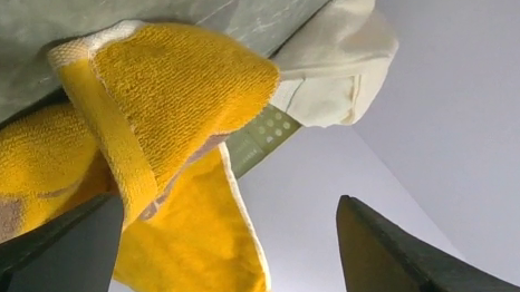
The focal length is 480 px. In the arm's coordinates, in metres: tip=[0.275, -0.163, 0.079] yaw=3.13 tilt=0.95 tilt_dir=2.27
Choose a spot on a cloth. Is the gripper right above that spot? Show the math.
Cloth: at (335, 57)
Spot straight below the gripper: (67, 24)
Error right in the image ≈ 0.145 m
Error up in the image ≈ -0.334 m
Image right, in the arm's axes = (cos(yaw), sin(yaw)) = (cos(3.13), sin(3.13)) = (-1.000, 0.012)
Image up, in the arm's axes = (-sin(yaw), cos(yaw)) = (-0.012, -1.000)
Move = error right * image right + error up * image up = 0.145 * (-1.000, 0.012) + (-0.334) * (-0.012, -1.000) = (-0.141, 0.336) m
Goal = tip + move = (0.275, -0.163) + (-0.141, 0.336) = (0.134, 0.173) m
Distance to move = sqrt((-0.141)^2 + 0.336^2) = 0.364 m
Lined up (within 0.02 m)? 0.364 >= 0.02, so no
